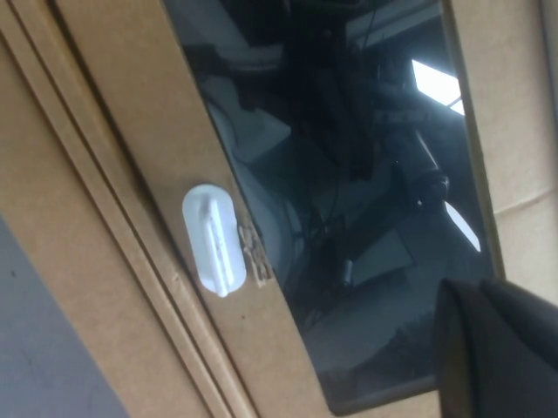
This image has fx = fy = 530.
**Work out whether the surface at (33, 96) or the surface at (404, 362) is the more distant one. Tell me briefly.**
It's the surface at (404, 362).

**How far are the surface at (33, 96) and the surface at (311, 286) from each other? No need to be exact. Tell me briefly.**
I get 11 centimeters.

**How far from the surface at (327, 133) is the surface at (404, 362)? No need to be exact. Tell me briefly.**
Looks like 10 centimeters.

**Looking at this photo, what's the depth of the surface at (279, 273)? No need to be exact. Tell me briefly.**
19 centimeters.

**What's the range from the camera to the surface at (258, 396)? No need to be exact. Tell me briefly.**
21 centimeters or so.

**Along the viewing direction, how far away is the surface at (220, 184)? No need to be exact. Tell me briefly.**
About 17 centimeters from the camera.

